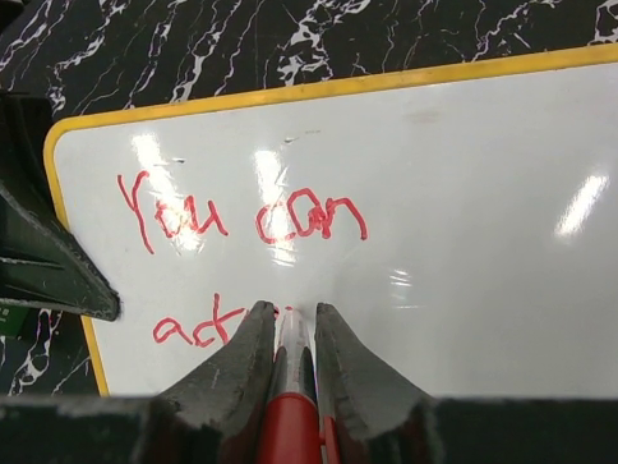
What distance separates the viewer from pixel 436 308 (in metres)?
0.194

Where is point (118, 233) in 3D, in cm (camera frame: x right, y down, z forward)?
(-9.1, 0.1, 23.6)

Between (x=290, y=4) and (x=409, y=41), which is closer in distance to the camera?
(x=409, y=41)

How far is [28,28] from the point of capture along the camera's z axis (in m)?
0.590

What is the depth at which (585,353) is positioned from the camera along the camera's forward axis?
18.0 cm

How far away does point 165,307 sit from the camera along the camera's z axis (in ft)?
0.781

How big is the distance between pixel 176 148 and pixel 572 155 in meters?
0.152

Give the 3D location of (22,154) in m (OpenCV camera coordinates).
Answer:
(-0.146, -0.040, 0.253)

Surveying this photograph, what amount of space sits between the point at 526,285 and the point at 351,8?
0.315 m

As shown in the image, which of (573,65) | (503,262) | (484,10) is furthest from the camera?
(484,10)

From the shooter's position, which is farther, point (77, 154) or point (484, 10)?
point (484, 10)

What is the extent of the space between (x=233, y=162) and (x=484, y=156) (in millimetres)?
98

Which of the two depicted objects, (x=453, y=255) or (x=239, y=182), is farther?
(x=239, y=182)

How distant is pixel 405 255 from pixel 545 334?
2.32 inches

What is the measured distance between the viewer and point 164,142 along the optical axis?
0.708ft

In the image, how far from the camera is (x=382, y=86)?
18.1 cm

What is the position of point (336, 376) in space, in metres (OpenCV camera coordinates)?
(0.005, 0.026, 0.088)

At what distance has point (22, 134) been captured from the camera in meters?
0.252

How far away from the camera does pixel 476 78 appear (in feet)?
0.555

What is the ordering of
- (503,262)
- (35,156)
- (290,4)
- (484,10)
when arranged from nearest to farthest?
(503,262), (35,156), (484,10), (290,4)

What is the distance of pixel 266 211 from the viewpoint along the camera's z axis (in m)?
0.208

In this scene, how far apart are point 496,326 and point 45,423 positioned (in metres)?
0.181

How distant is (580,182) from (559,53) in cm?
4.2
